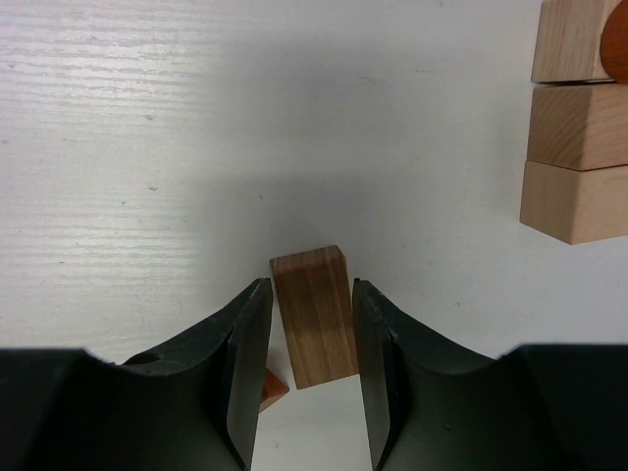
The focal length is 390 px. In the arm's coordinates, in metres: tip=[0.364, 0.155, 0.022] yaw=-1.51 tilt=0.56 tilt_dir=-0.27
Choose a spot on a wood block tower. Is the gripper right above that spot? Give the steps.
Wood block tower: pixel (577, 137)
Spot straight below the gripper: (309, 284)
Gap right in the image ≈ 0.099 m
Gap up in the image ≈ 0.055 m
Image right, in the arm's axes = (cos(yaw), sin(yaw)) = (cos(-1.51), sin(-1.51)) = (0.061, -0.998)
Image up, in the arm's axes = (-sin(yaw), cos(yaw)) = (0.998, 0.061)
Move = gap right × image right + gap up × image up = 0.099 × (0.061, -0.998) + 0.055 × (0.998, 0.061) = (0.061, -0.095) m
Target = tip + move = (0.364, 0.155) + (0.061, -0.095) = (0.425, 0.060) m
Length of the move = √(0.061² + (-0.095)²) = 0.113 m
Lined up (within 0.02 m)? 0.113 ≥ 0.02, so no
